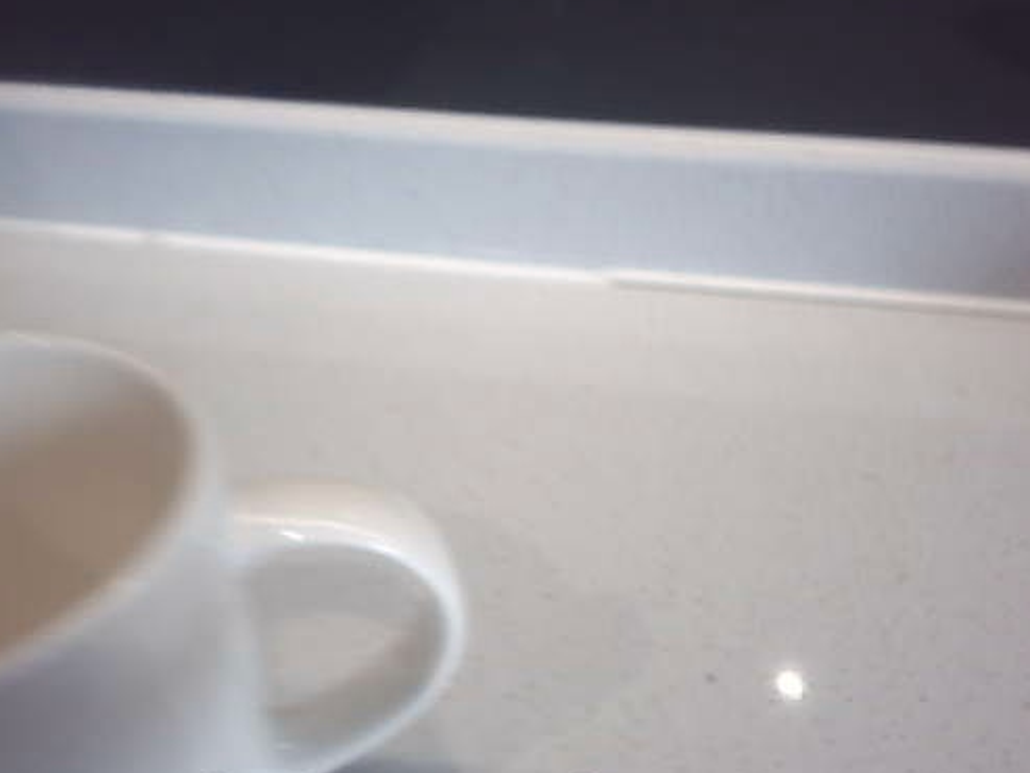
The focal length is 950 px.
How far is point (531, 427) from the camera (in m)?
0.30
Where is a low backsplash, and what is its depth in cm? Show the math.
Location: (485, 182)
Edge pixels: (479, 264), (492, 120)
Size in pixels = √((492 - 479)² + (264 - 120)²) = 145 px
Actual size ≈ 5.6 cm
Depth = focal length × actual size / size in pixels = 950 × 5.6 / 145 = 36.7 cm
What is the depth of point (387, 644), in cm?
23.3
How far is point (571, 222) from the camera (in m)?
0.37
